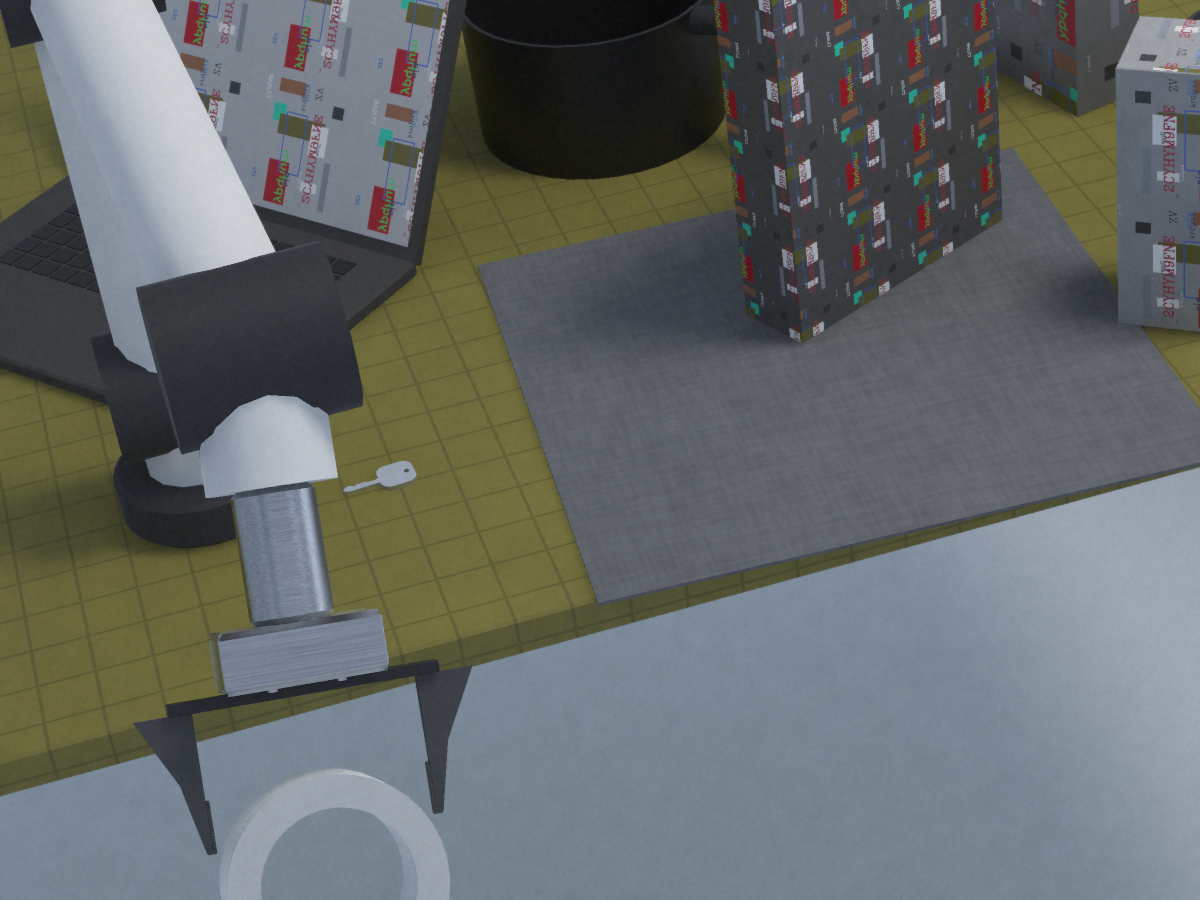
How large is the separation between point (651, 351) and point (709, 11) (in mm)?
300

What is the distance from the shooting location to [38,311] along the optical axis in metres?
2.03

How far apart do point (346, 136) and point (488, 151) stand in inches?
6.05

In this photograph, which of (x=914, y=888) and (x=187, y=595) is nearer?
(x=187, y=595)

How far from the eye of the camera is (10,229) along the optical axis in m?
2.13

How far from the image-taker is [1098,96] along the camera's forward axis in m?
2.10

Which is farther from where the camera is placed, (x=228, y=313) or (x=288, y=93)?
(x=288, y=93)

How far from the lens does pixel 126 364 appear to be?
1.74 m

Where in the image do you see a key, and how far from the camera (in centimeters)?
(388, 478), 182.3 centimeters

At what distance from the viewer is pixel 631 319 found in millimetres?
1944

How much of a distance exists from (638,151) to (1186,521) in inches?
48.25

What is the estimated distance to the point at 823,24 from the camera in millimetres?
1782

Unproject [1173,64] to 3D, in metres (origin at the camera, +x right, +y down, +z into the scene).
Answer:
(0.361, -0.243, 1.749)

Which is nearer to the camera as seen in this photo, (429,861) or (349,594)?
(429,861)

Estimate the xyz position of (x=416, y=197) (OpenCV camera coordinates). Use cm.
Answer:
(-13.3, -18.3, 201.6)

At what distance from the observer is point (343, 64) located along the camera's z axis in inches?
80.45

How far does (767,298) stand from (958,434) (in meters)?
0.19

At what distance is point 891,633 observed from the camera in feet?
9.88
